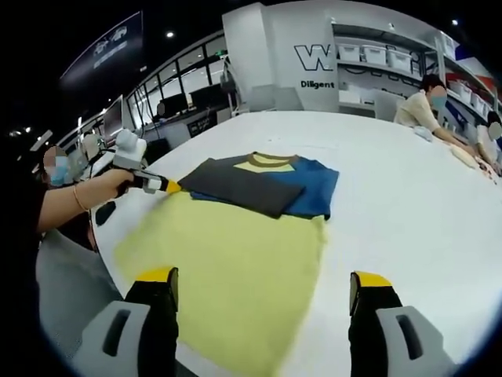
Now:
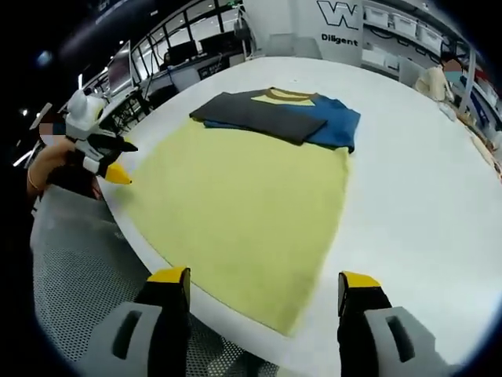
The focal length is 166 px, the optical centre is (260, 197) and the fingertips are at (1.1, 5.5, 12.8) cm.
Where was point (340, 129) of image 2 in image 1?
[317, 196]
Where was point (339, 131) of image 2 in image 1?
[316, 198]
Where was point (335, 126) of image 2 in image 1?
[312, 192]
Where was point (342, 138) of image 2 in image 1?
[318, 206]
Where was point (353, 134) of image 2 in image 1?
[330, 199]
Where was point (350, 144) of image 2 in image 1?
[326, 212]
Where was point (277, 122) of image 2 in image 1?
[257, 195]
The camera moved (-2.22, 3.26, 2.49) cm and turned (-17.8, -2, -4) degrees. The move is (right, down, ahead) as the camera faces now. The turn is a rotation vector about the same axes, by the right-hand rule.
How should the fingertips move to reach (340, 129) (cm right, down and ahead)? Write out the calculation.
Same point in image 1: (317, 196)
Lens distortion: too large to triangulate
Depth by eye ≈ 24.0 cm
Right of the camera ≈ 13.5 cm
Down from the camera ≈ -11.3 cm
From the fingertips = (right, down, depth) - fingertips = (13.5, -11.3, 24.0) - (1.1, 5.5, 12.8) = (12.4, -16.8, 11.2) cm
Is that point where the fingertips would close? no
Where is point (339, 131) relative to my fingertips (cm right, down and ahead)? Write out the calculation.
Same point in image 1: (316, 198)
Lens distortion: too large to triangulate
Depth by eye ≈ 23.8 cm
Right of the camera ≈ 13.1 cm
Down from the camera ≈ -10.9 cm
From the fingertips = (right, down, depth) - fingertips = (13.1, -10.9, 23.8) - (1.1, 5.5, 12.8) = (12.0, -16.4, 11.0) cm
Is that point where the fingertips would close? no
